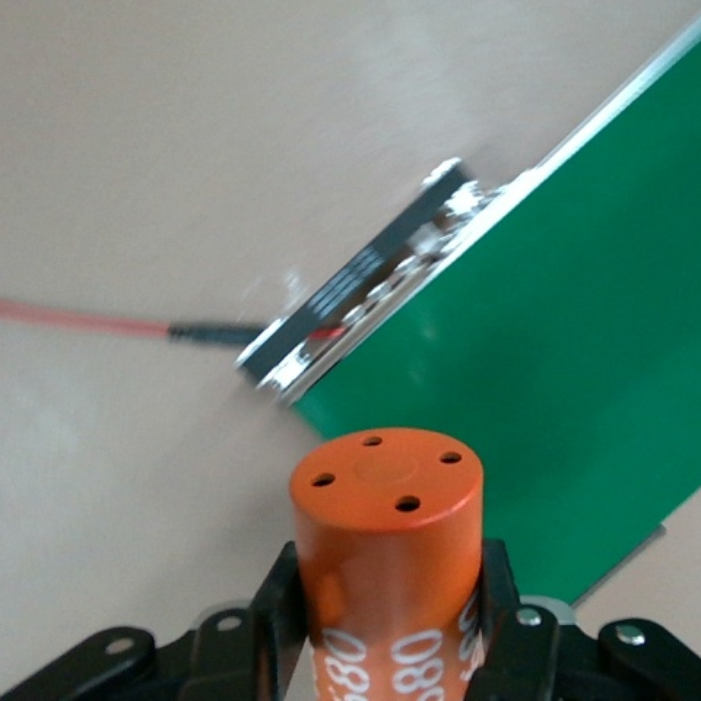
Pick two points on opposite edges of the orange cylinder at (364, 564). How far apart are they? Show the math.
Actual size ≈ 4.2 cm
Edges: (298, 564), (479, 564)
Size in the image = 479 - 298 = 181 px
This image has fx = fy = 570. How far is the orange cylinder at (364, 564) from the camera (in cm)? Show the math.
Depth = focal length × actual size / size in the image = 570 × 4.2 / 181 = 13.2 cm
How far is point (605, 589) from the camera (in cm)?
33.3
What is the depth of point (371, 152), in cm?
27.0
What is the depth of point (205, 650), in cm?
10.5
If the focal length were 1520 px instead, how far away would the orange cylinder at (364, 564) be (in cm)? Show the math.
Depth = focal length × actual size / size in the image = 1520 × 4.2 / 181 = 35.3 cm
